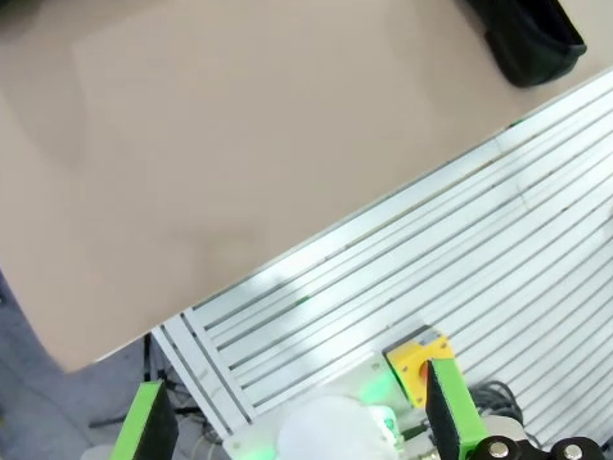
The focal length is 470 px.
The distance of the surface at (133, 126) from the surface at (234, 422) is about 15.4 inches.
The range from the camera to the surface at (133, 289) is 16.4 inches.
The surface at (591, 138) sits 25.3 inches from the camera.
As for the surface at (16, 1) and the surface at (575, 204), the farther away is the surface at (575, 204).
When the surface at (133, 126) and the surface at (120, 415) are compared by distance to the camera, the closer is the surface at (133, 126).
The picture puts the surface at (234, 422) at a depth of 22.5 inches.
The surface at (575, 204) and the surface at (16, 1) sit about 31.2 inches from each other.
